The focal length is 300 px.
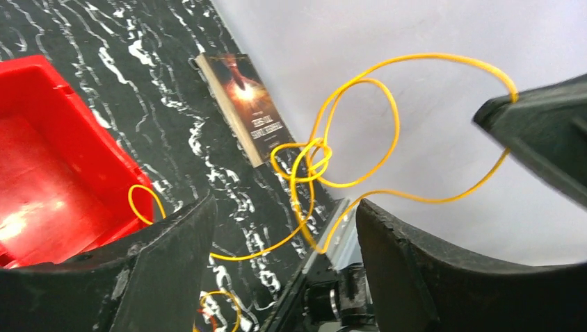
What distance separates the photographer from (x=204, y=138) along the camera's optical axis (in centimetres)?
45.7

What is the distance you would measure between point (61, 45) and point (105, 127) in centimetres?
10.6

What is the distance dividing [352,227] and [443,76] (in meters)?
0.359

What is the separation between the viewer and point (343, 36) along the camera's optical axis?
0.572 m

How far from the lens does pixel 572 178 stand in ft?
0.470

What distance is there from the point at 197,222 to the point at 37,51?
34.2 centimetres

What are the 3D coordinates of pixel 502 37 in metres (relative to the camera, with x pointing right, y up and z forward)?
(0.331, 0.204, 0.478)

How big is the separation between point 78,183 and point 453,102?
57.7cm

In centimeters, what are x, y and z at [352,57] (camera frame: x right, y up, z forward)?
(11.3, 20.9, 58.0)

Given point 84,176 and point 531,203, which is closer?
point 84,176

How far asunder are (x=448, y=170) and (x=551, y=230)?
21.4 centimetres

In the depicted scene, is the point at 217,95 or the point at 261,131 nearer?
the point at 217,95

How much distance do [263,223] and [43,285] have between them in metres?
0.449

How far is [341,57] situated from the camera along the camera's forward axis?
0.588m

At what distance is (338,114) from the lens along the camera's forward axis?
63.8 centimetres

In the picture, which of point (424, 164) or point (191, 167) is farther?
point (424, 164)

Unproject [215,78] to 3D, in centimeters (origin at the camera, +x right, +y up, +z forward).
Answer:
(-13.0, 14.7, 50.1)

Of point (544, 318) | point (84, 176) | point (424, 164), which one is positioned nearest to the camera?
point (544, 318)

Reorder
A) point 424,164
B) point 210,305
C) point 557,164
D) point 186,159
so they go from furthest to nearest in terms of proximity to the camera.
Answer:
point 424,164 > point 186,159 > point 210,305 > point 557,164

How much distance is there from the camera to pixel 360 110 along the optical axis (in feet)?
2.020

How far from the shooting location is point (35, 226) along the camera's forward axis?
260 millimetres

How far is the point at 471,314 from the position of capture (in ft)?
0.190

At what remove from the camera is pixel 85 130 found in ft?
0.859
